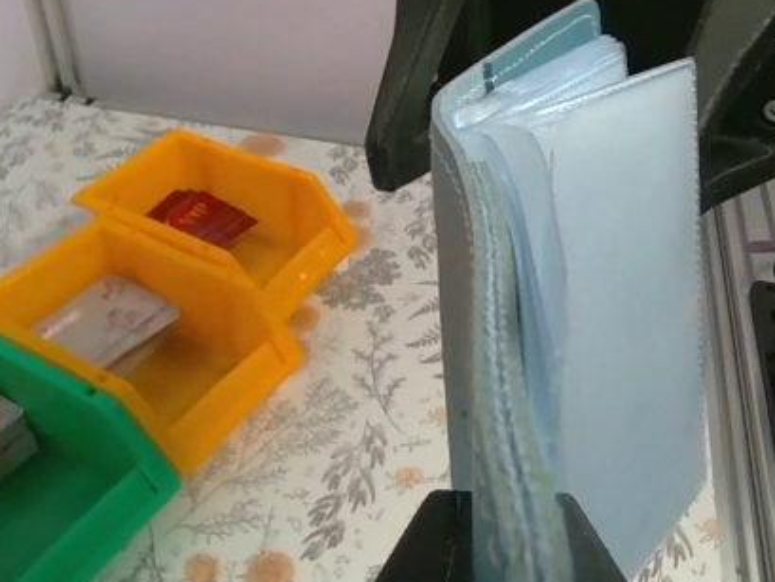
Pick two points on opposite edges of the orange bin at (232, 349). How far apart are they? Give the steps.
Physical size ≈ 18.4 cm
Edge pixels: (44, 252), (256, 406)
Size in pixels = √((256 - 44)² + (406 - 252)²) = 262 px
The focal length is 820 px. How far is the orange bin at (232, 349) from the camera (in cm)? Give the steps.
Distance = focal length × physical size / size in pixels = 820 × 18.4 / 262 = 57.6 cm
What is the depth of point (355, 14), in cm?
83.0
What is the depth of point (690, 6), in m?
0.21
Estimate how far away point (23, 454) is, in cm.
51.0
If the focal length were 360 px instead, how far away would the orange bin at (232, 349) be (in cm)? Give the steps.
Distance = focal length × physical size / size in pixels = 360 × 18.4 / 262 = 25.3 cm
